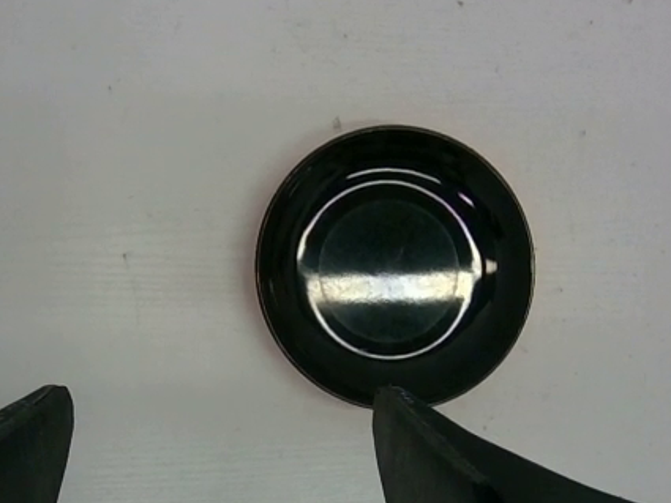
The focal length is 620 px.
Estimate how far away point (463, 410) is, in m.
0.35
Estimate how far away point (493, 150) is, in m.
0.34
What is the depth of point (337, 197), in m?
0.33
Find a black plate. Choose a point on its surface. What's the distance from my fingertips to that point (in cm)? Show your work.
Where the fingertips would meet: pixel (219, 399), depth ≈ 14.9 cm
Black plate: pixel (395, 259), depth ≈ 33.2 cm
Forward = object depth - fingertip depth = 33.2 - 14.9 = 18.3 cm
Right of the fingertips ≈ 8.7 cm
Down from the fingertips ≈ -5.5 cm
Total distance = sqrt(forward^2 + right^2 + down^2) = sqrt(18.3^2 + 8.7^2 + (-5.5)^2) = 21.0 cm
